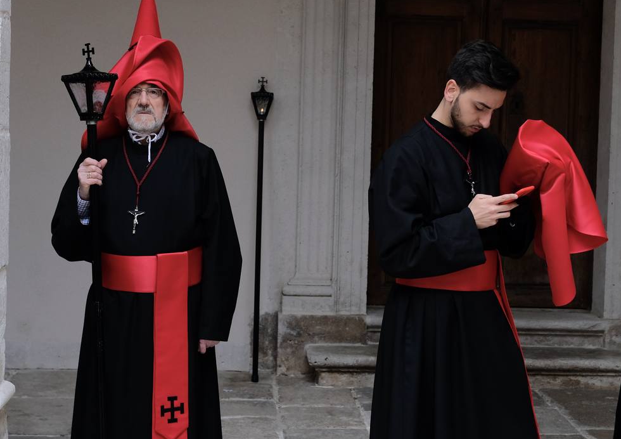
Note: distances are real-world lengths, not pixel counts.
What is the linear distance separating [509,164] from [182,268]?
1.30m

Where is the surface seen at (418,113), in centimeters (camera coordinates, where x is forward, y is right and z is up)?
(680, 74, 73)

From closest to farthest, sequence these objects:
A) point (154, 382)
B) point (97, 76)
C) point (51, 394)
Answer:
point (97, 76) → point (154, 382) → point (51, 394)

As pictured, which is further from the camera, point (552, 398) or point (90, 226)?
point (552, 398)

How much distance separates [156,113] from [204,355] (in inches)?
37.9

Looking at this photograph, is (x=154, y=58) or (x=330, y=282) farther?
(x=330, y=282)

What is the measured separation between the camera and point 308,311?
651 cm

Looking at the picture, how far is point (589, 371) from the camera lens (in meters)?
6.30

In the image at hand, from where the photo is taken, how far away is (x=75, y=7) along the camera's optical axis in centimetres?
641

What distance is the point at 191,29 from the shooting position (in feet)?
21.2

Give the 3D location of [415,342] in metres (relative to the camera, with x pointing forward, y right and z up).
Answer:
(3.33, 0.35, -0.41)

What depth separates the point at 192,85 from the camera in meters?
6.49

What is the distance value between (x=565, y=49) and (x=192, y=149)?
3808 millimetres

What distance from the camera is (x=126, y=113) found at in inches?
150

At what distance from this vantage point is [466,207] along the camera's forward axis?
10.9 feet

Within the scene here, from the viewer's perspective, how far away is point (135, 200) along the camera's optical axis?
3791 mm

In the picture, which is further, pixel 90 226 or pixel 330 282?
pixel 330 282

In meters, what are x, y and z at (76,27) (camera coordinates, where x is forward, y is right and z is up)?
(6.41, -1.52, 1.25)

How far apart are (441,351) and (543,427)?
7.86ft

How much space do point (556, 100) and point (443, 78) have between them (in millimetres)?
811

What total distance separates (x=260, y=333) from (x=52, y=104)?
2.03 metres

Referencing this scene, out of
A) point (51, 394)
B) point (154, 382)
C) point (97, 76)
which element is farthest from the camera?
point (51, 394)

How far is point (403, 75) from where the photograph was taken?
6.77 meters
